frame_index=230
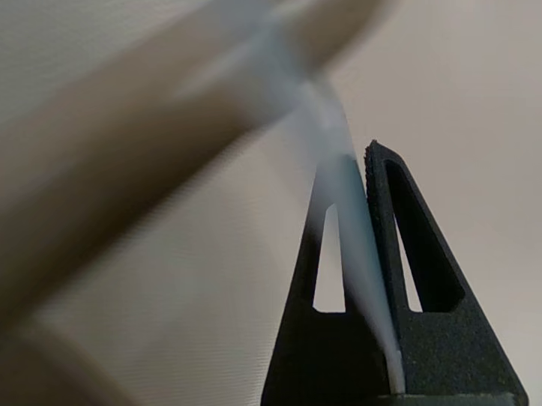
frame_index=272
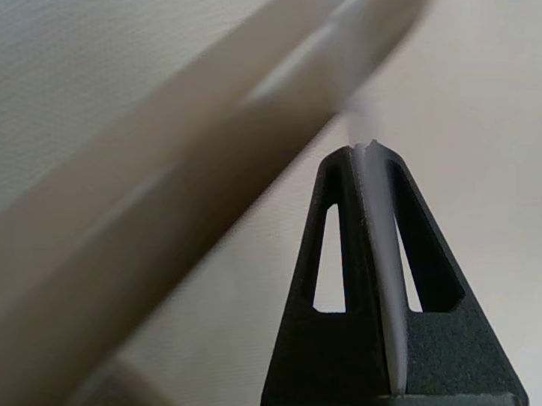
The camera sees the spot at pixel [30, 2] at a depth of 17 centimetres.
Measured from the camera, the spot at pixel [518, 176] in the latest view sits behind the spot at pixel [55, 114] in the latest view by 31 centimetres.
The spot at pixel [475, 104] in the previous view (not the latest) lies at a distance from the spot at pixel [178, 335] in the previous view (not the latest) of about 29 centimetres.
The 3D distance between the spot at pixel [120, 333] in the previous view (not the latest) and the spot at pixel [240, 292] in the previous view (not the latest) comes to 7 centimetres.
